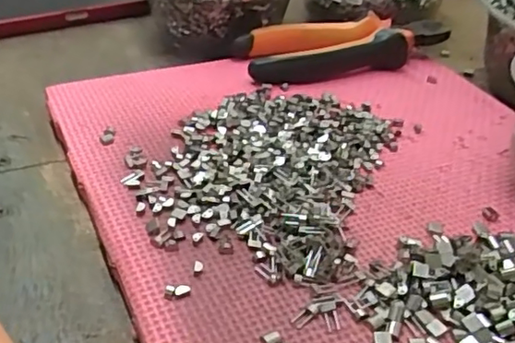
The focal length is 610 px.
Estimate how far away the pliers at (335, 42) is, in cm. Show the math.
Edges: (233, 56), (413, 31)
Physical span across the view ≈ 12.6 cm
Apparent span = √((413 - 233)² + (56 - 31)²) = 182 px
Distance = focal length × physical span / apparent span = 610 × 12.6 / 182 = 42.2 cm
